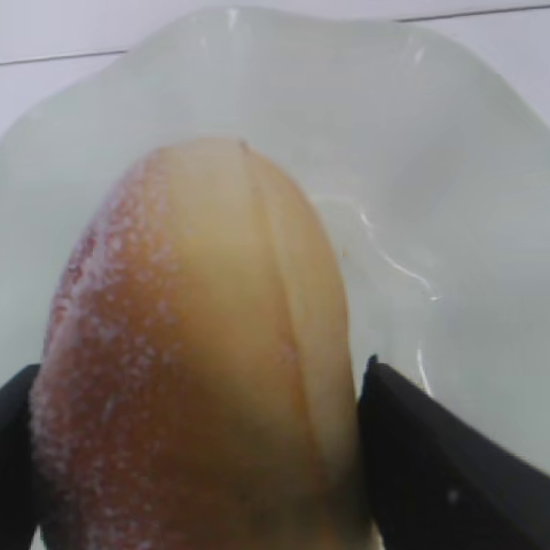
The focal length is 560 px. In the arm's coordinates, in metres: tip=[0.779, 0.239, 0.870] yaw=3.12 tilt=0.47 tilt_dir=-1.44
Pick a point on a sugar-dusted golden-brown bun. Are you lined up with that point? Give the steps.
Sugar-dusted golden-brown bun: pixel (202, 354)
Spot straight below the gripper: (207, 404)
Offset right in the picture ≈ 0.001 m
Offset up in the picture ≈ 0.013 m
Picture right, in the arm's axes = (cos(yaw), sin(yaw)) = (cos(3.12), sin(3.12)) = (-1.000, 0.022)
Picture up, in the arm's axes = (-sin(yaw), cos(yaw)) = (-0.022, -1.000)
Move = offset right · picture right + offset up · picture up = 0.001 · (-1.000, 0.022) + 0.013 · (-0.022, -1.000) = (-0.001, -0.013) m
Target = tip + move = (0.779, 0.239) + (-0.001, -0.013) = (0.778, 0.226) m
Distance to move = √((-0.001)² + (-0.013)²) = 0.013 m
Lined up (within 0.02 m)? 0.013 < 0.02, so yes
